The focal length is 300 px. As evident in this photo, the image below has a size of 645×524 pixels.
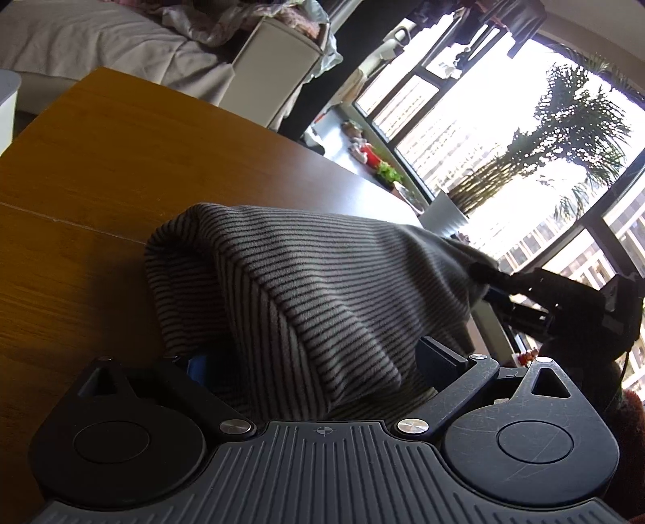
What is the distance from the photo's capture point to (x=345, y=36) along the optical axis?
3.732ft

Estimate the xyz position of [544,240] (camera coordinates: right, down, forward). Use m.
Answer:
(1.530, -0.182, 1.673)

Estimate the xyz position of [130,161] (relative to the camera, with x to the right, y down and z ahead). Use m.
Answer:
(-0.150, -0.082, 0.190)

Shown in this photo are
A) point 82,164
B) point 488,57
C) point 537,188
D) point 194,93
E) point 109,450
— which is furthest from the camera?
point 488,57

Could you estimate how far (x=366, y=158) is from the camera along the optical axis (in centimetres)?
265.7

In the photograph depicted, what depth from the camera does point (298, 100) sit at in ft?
4.54

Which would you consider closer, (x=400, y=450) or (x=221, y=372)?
(x=400, y=450)

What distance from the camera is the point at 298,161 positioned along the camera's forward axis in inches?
14.86

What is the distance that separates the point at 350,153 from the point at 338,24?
1.64 meters

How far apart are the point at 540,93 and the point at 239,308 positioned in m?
2.73

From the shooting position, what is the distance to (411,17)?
2089mm

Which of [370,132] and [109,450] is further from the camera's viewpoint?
[370,132]

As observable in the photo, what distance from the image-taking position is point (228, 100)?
0.84m

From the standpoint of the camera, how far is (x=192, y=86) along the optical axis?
743 millimetres

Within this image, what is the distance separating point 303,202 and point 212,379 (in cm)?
23.7

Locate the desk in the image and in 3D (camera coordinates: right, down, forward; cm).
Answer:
(101, 169), at (-16.0, -7.0, 16.6)

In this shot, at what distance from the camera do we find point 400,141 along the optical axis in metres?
3.01

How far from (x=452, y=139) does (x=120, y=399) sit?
9.926ft
